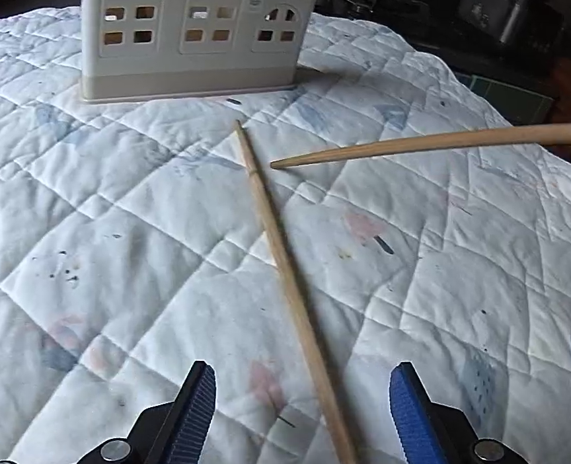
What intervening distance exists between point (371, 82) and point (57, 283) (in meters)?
0.38

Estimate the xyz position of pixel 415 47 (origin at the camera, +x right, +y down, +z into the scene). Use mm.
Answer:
(272, -402, 782)

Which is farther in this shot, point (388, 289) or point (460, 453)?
point (388, 289)

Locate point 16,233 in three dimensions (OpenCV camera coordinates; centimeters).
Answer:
(-13.7, -0.2, 17.5)

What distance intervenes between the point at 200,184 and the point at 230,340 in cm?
10.3

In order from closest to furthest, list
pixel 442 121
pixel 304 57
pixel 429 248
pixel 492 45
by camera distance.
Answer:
pixel 429 248
pixel 442 121
pixel 304 57
pixel 492 45

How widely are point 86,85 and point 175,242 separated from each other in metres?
0.18

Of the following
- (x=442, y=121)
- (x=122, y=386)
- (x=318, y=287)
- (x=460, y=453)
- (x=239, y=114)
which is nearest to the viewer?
(x=460, y=453)

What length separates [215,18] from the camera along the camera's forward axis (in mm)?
276

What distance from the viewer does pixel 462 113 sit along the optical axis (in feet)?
1.40

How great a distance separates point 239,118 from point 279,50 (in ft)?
0.27

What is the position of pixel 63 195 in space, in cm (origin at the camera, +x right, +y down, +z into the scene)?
(-12.2, -2.2, 20.1)

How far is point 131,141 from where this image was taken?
248 mm

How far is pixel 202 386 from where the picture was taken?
0.10m

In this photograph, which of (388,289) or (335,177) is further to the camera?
(335,177)

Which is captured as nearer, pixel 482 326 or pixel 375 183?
pixel 482 326

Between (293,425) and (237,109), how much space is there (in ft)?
0.80

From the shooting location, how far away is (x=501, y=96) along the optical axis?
36.95 inches

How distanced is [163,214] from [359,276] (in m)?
0.10

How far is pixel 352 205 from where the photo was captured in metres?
0.24

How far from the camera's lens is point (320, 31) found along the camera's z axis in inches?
21.67

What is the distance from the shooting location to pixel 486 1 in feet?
3.07

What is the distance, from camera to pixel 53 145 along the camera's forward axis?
0.765 feet
